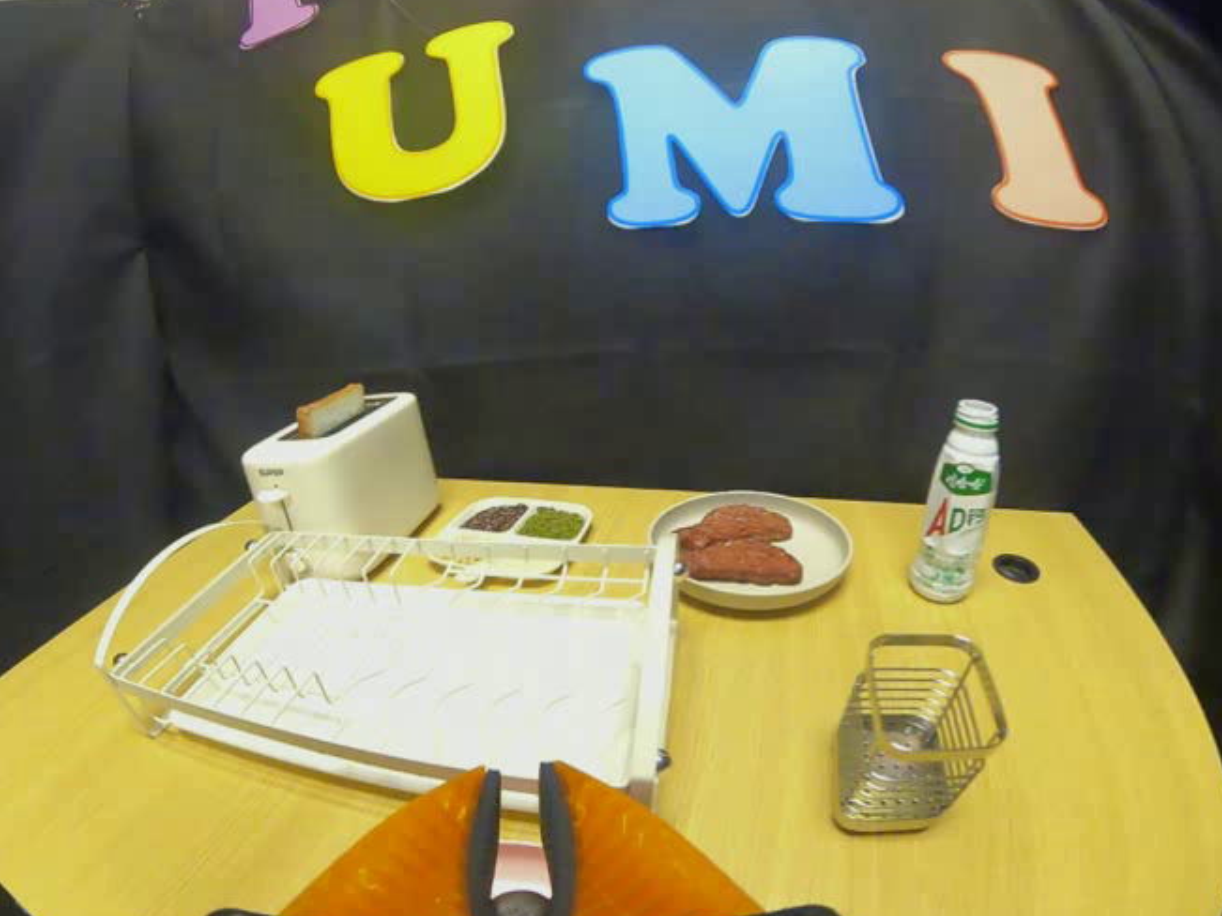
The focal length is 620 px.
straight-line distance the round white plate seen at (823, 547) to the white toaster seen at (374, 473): 18.2 inches
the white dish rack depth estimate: 18.8 inches
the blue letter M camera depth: 19.7 inches
